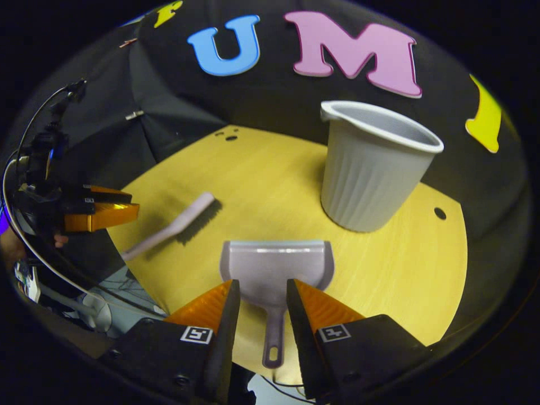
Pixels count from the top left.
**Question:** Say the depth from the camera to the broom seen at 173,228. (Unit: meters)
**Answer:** 0.308 m

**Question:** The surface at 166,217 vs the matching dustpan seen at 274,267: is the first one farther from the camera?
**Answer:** Yep

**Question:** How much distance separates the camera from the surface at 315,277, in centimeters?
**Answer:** 28.6 cm

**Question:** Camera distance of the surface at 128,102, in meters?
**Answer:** 0.604 m

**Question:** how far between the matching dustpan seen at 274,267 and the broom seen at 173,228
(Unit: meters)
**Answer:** 0.210 m

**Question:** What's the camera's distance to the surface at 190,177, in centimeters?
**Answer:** 53.4 cm

